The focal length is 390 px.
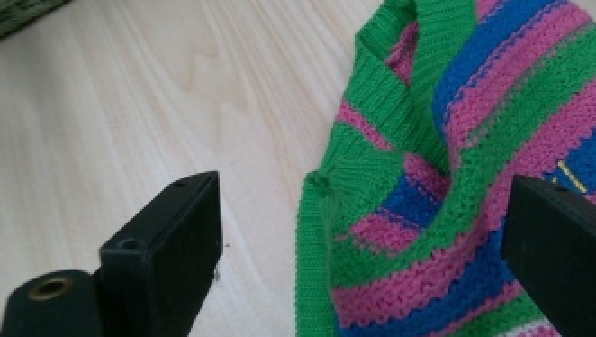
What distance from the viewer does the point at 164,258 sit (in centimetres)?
6.8

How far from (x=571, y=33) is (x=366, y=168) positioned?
0.099 meters

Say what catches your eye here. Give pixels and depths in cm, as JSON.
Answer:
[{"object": "striped knit", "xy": [490, 173], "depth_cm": 11.3}]

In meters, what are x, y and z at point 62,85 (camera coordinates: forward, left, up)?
(0.238, 0.138, 0.049)

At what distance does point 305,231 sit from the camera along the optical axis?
17.1cm

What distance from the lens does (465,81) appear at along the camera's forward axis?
121 mm

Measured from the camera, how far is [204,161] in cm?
19.8

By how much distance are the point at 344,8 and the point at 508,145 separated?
0.400 ft

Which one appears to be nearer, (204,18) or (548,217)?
(548,217)

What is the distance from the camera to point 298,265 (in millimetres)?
168

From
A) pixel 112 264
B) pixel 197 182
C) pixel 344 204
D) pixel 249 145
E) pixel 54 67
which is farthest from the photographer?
pixel 54 67

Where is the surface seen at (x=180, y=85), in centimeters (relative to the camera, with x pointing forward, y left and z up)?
(21.6, 6.3, 4.5)

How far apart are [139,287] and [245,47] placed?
0.170 metres

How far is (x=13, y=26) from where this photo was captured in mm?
255

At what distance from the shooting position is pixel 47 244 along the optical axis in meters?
0.206

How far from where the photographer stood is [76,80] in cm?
23.6

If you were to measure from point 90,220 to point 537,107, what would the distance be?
0.207 meters

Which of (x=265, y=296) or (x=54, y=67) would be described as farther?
(x=54, y=67)
